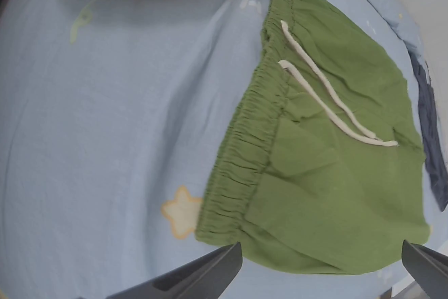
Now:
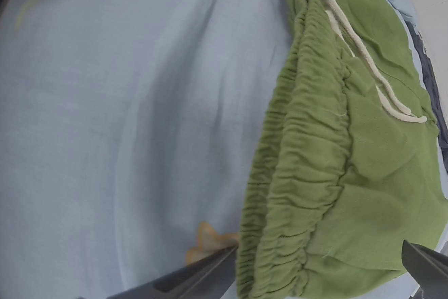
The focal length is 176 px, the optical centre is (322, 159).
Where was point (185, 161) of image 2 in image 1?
[181, 147]
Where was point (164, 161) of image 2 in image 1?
[170, 145]
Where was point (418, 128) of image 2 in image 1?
[382, 151]
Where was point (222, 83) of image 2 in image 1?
[210, 105]
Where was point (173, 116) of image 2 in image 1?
[179, 121]
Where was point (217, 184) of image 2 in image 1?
[197, 163]
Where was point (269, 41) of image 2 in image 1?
[248, 77]
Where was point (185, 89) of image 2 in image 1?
[188, 107]
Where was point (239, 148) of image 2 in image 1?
[214, 145]
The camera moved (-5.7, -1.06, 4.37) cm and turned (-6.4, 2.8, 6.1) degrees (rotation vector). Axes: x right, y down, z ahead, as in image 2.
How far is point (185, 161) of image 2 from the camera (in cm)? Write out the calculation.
In image 1: (181, 147)
Lens distortion: too large to triangulate
Depth ≈ 6.3 cm
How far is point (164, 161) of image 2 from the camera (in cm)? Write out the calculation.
In image 1: (170, 145)
Lens distortion: too large to triangulate
Depth ≈ 5.7 cm
